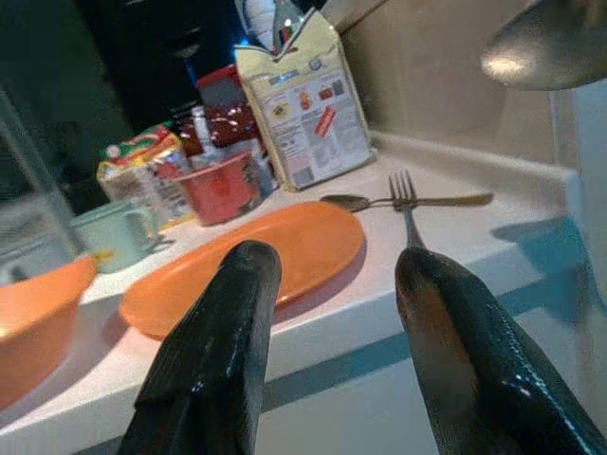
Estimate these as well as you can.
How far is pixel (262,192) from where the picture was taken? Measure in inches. The depth is 24.2 in.
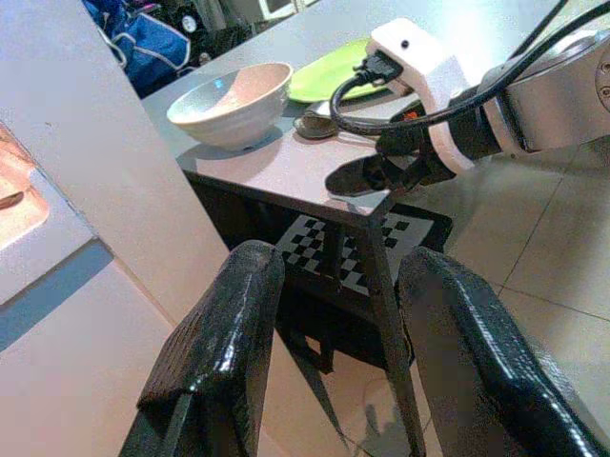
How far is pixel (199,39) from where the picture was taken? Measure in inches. The depth is 44.5 in.
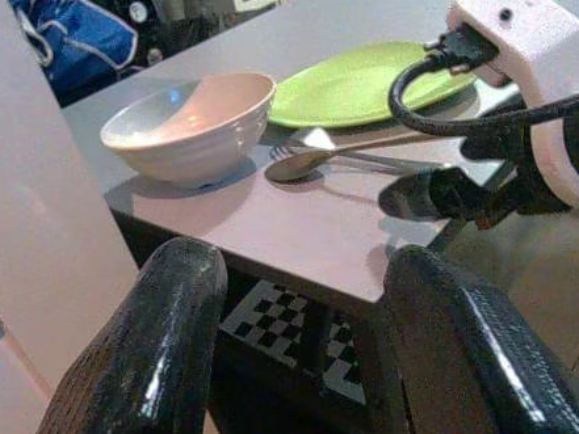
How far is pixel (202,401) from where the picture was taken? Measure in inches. The depth is 3.2 in.
